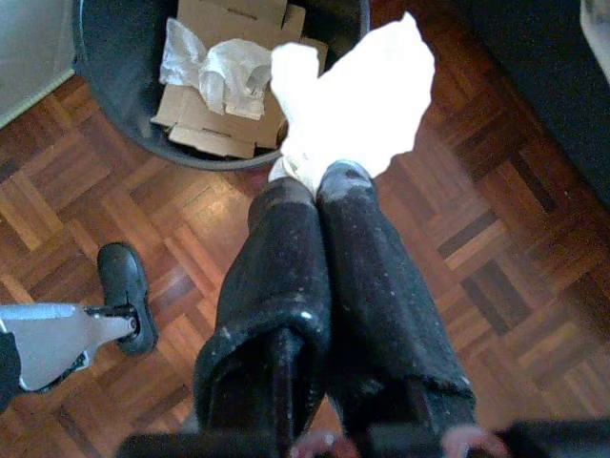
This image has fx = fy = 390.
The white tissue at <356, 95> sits 10.1cm from the camera.
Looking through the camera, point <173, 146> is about 47.8cm away.
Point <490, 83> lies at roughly 64.6cm from the camera.
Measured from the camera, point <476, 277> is 66.4cm away.
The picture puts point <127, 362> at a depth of 66.8cm.
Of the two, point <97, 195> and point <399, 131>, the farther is point <97, 195>.
